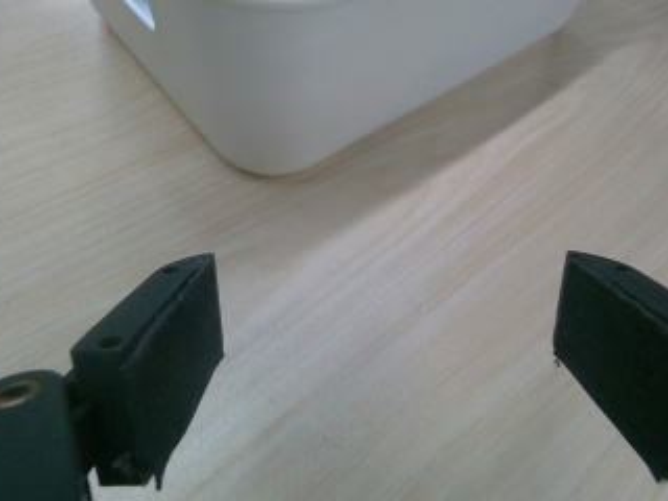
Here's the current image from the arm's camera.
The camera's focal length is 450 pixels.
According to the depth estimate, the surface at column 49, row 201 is 19.6cm from the camera.
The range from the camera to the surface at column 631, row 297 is 7.5cm.
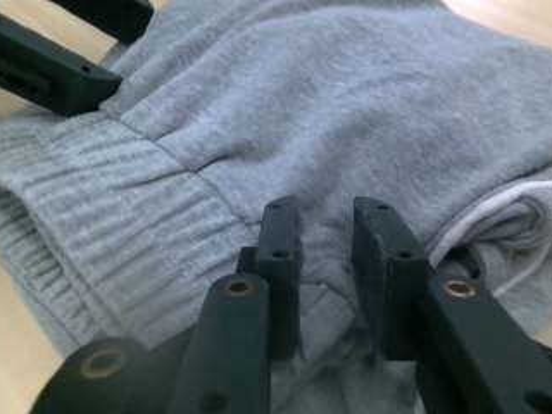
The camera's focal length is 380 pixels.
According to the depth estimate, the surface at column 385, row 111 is 12.0cm from the camera.
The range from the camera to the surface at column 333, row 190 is 11.1cm.
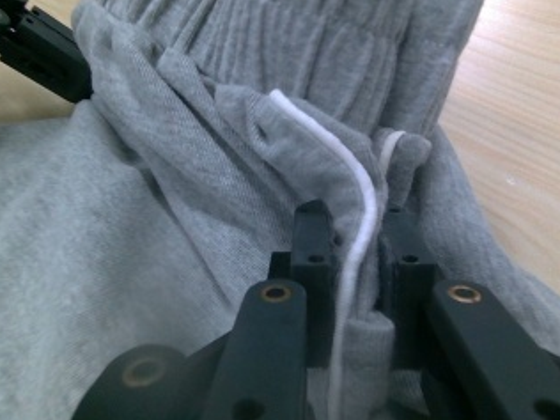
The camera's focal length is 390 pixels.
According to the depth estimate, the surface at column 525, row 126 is 15.6cm from the camera.
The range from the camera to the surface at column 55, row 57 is 17.3cm.
